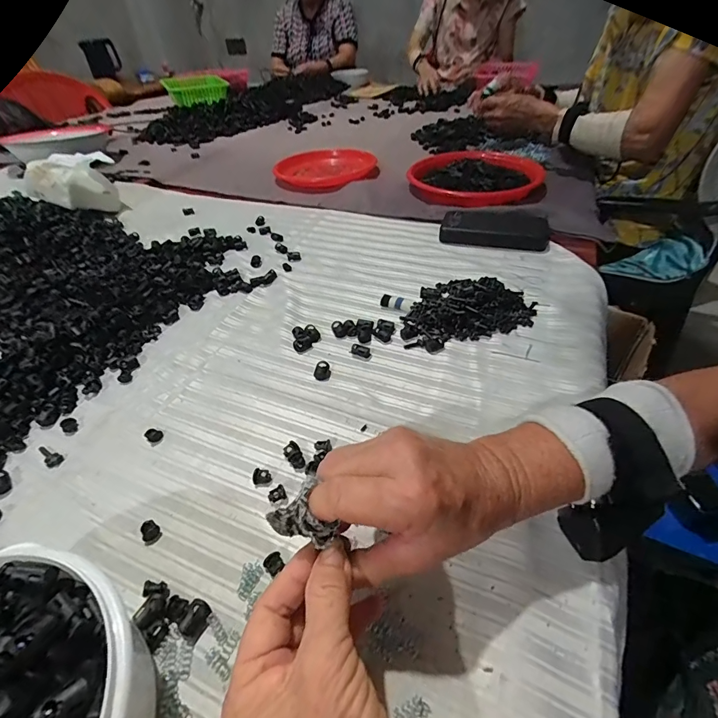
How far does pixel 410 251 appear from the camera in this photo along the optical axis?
571 mm

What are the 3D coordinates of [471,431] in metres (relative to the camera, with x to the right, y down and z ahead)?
(0.097, 0.063, 0.337)

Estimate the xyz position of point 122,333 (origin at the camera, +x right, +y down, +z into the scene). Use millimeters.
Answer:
(-268, -29, 444)

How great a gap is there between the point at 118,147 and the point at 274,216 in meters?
0.646

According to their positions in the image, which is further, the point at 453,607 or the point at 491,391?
the point at 491,391

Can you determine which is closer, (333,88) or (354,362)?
(354,362)

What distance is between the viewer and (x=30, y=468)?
336mm

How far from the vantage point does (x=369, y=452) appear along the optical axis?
217 millimetres

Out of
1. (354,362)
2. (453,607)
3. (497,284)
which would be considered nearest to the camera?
(453,607)

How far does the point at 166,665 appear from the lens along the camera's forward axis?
232 millimetres

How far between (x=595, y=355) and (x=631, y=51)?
0.333m

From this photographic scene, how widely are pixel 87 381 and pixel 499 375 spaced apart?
0.420 m

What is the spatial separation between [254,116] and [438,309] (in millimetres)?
947

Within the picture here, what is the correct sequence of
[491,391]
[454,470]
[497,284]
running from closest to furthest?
1. [454,470]
2. [491,391]
3. [497,284]

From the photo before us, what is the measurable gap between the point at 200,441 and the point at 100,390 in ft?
0.459

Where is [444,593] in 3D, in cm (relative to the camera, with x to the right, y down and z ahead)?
(5.6, 15.4, 25.8)

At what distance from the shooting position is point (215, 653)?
237mm

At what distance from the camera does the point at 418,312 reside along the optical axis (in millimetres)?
456

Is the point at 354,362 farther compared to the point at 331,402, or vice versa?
the point at 354,362

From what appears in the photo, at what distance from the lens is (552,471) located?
229 mm

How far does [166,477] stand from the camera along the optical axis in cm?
32.6

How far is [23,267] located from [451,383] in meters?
0.596

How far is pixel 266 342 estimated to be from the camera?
44.4cm
